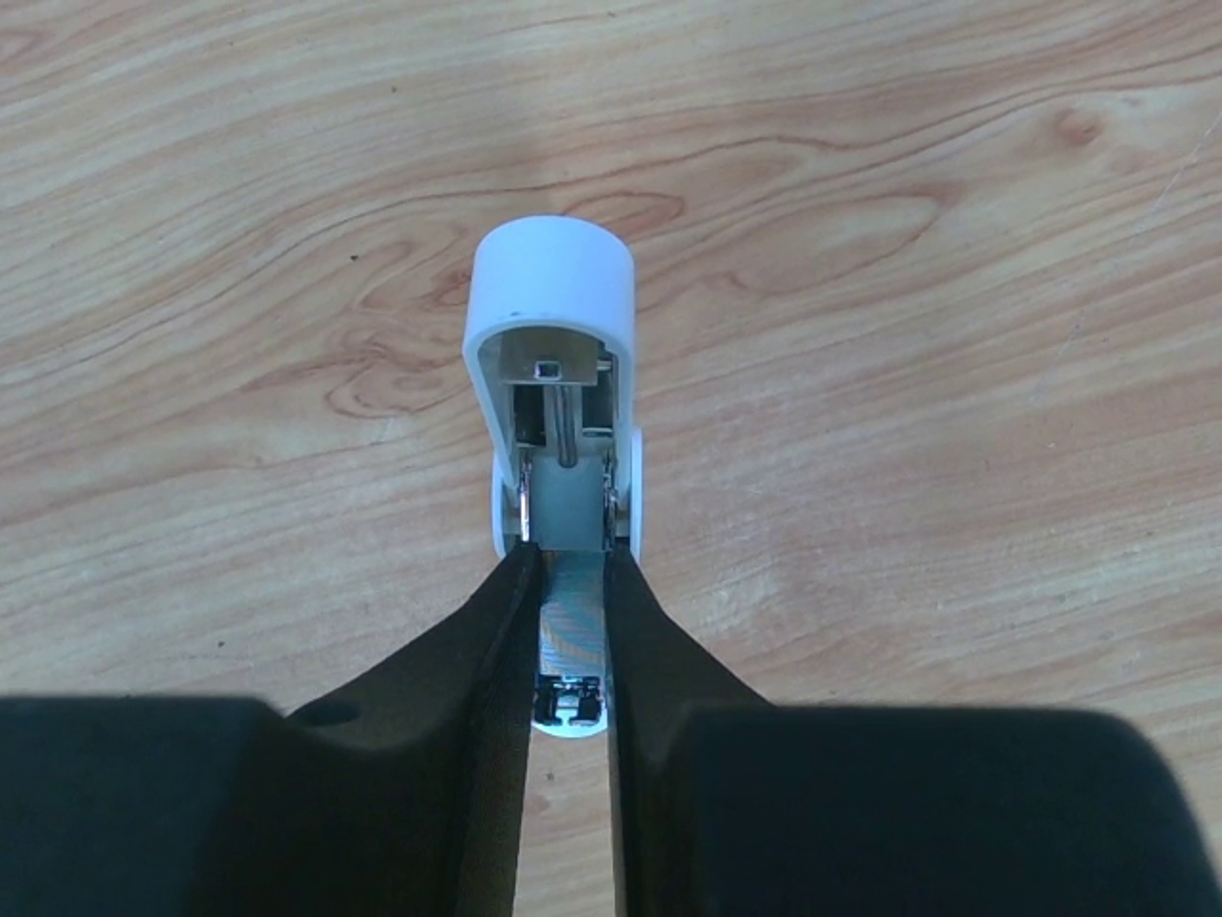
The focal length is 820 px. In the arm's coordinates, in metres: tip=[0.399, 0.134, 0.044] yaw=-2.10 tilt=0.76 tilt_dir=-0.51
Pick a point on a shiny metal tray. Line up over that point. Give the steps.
Shiny metal tray: at (571, 507)
Going straight down, the gripper lands at: (580, 533)
Error right in the picture: about 0.000 m
Error up in the picture: about 0.010 m
Picture right, in the arm's axes = (cos(yaw), sin(yaw)) = (cos(-2.10), sin(-2.10)) = (-0.505, -0.863)
Picture up, in the arm's axes = (-sin(yaw), cos(yaw)) = (0.863, -0.505)
Move = error right * picture right + error up * picture up = 0.000 * (-0.505, -0.863) + 0.010 * (0.863, -0.505) = (0.009, -0.005) m
Target = tip + move = (0.399, 0.134) + (0.009, -0.005) = (0.408, 0.129) m
Length of the move = sqrt(0.009^2 + (-0.005)^2) = 0.010 m
Lined up before the move (within 0.02 m)? 0.010 < 0.02, so yes
